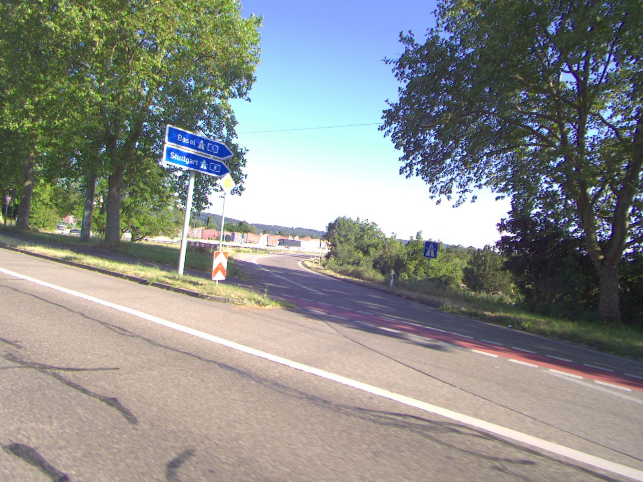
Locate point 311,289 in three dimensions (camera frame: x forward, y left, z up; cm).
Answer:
(1676, 41, -200)

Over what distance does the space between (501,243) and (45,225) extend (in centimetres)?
5125

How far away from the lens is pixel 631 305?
17.1 meters

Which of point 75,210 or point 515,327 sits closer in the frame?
point 515,327

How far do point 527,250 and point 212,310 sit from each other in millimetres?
17506

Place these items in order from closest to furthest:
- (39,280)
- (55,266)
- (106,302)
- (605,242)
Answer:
(106,302)
(39,280)
(55,266)
(605,242)

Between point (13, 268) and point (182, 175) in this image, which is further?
point (182, 175)

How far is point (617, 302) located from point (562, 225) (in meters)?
3.70

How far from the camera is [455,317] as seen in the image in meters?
14.3

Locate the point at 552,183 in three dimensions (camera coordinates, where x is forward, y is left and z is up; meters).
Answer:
(14.66, -8.51, 2.04)

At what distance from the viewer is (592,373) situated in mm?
7460

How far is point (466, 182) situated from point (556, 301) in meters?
7.12

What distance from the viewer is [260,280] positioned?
1826 centimetres

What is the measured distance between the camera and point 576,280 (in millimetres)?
15482

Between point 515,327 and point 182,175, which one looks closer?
point 515,327

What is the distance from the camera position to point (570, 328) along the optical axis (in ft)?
42.7

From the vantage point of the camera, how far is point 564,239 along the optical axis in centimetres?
1750

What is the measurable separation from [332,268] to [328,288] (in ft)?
73.4

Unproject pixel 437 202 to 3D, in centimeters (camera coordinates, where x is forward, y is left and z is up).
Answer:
(2090, -609, 196)

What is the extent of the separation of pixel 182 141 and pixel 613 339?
14.2 m

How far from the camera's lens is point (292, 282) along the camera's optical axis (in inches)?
747

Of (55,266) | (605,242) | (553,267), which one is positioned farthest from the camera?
(553,267)

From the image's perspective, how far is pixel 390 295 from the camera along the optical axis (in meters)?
20.2
